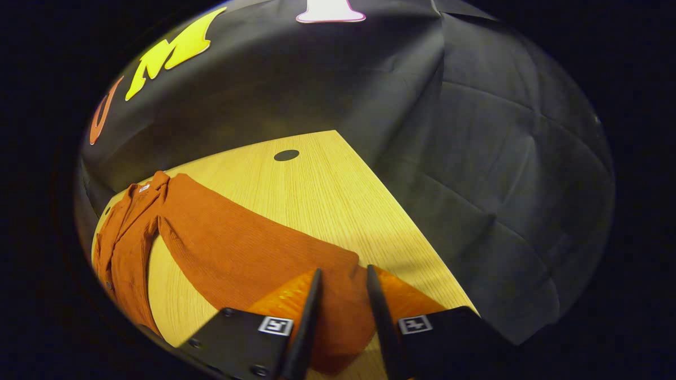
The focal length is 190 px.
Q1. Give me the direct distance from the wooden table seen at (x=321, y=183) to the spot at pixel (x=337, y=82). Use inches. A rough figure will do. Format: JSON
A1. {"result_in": 13}

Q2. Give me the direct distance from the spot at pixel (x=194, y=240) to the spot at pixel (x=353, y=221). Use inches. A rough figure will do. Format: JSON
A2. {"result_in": 8}

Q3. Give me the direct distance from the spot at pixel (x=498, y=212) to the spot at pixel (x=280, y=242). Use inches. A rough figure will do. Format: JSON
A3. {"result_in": 22}

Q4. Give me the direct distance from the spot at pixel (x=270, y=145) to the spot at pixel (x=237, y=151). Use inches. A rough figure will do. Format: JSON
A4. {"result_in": 4}

